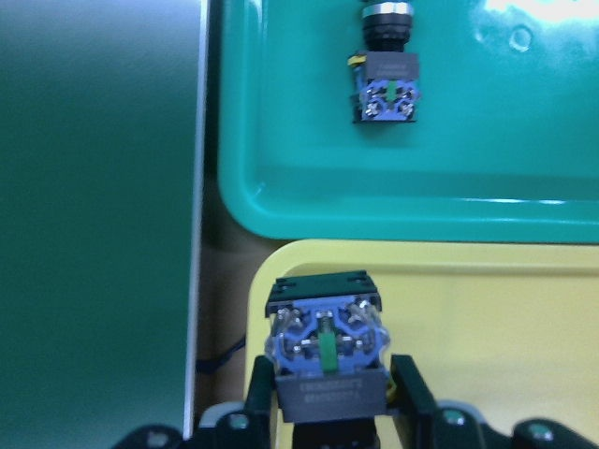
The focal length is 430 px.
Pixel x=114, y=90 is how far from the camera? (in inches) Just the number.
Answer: 7.4
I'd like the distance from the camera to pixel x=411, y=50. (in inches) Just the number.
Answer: 10.8
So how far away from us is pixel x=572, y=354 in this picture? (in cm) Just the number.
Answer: 31.5
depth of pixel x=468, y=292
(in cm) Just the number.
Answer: 29.7
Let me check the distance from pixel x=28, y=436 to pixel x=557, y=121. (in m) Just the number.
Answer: 0.359
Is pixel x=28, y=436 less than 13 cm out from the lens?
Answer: no
